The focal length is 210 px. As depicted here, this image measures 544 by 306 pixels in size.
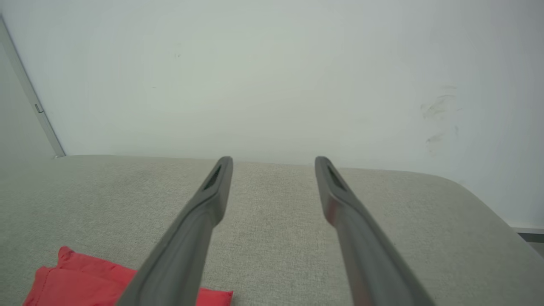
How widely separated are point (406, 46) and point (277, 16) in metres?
0.331

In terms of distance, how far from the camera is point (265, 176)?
447mm

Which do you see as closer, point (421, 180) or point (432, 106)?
point (421, 180)

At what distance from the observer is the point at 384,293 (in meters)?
0.053

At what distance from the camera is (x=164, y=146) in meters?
0.751

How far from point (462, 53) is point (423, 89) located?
0.372 ft

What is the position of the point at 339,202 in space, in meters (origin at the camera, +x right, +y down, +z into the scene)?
(0.026, 0.020, 0.080)

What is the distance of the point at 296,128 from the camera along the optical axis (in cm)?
63.6

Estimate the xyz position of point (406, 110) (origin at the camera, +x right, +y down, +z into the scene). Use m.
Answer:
(0.369, -0.110, 0.562)

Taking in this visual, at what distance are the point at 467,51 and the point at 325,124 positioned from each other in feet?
1.240

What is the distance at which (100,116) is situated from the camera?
29.76 inches

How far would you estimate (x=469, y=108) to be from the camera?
0.530 m

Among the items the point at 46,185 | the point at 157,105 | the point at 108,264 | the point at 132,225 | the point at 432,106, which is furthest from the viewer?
the point at 157,105

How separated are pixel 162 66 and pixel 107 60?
0.664 feet

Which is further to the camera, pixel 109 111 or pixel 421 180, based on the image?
pixel 109 111

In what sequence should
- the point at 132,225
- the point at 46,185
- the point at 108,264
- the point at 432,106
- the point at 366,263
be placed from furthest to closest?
1. the point at 432,106
2. the point at 46,185
3. the point at 132,225
4. the point at 108,264
5. the point at 366,263

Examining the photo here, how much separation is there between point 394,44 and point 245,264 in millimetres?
581

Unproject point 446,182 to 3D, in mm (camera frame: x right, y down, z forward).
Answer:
(381, 68, 440)

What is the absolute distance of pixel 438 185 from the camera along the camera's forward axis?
415 mm

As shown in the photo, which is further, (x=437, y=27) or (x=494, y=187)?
(x=494, y=187)

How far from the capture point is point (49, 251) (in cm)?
27.5

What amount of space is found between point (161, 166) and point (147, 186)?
3.87 inches

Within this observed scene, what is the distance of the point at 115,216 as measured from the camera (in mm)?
335
